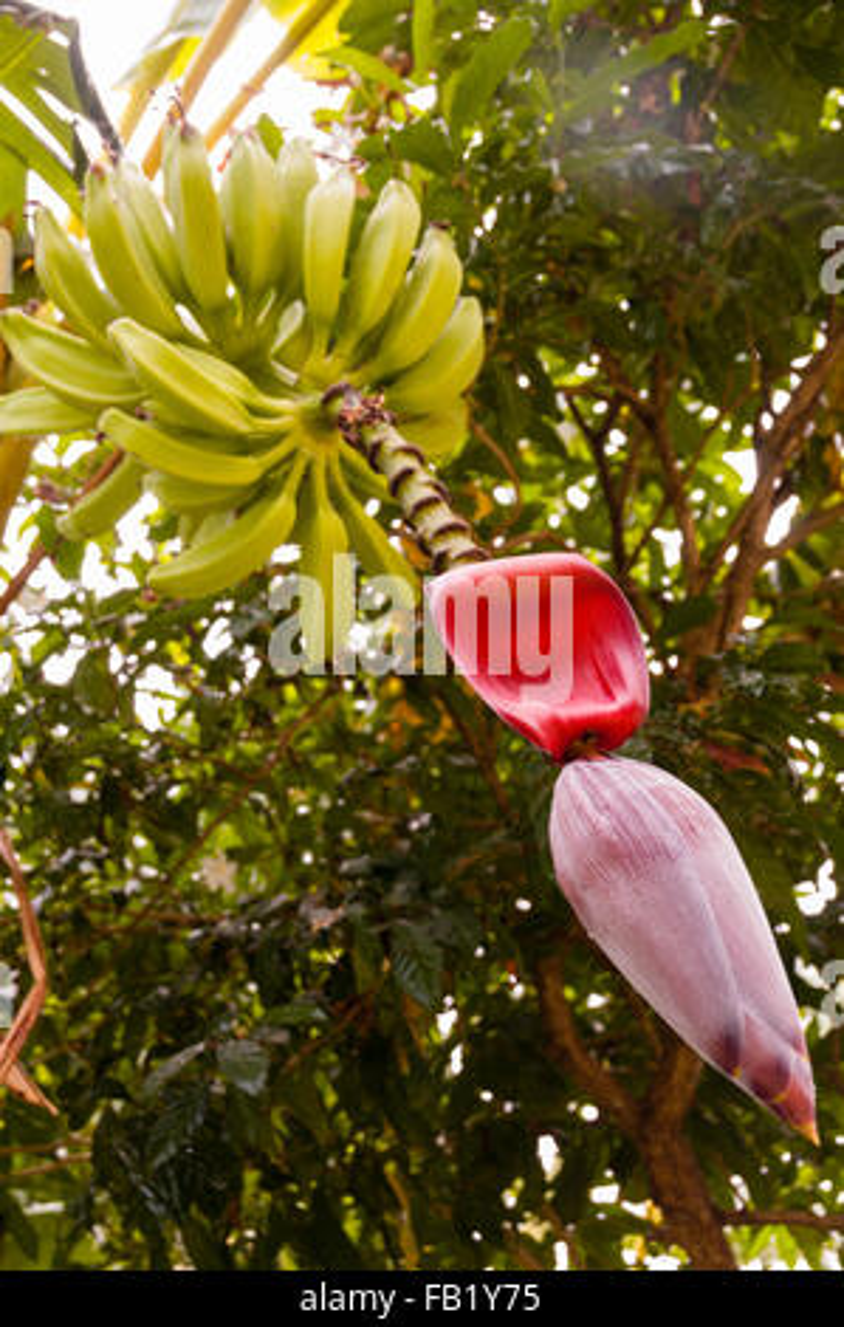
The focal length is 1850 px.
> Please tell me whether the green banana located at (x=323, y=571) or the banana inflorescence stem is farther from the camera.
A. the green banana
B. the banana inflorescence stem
A. the green banana
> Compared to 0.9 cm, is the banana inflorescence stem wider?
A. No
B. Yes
B. Yes
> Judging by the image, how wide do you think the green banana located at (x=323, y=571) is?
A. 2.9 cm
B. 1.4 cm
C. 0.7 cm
A. 2.9 cm
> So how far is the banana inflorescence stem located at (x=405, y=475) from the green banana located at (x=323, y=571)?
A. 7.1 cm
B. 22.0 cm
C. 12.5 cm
B. 22.0 cm
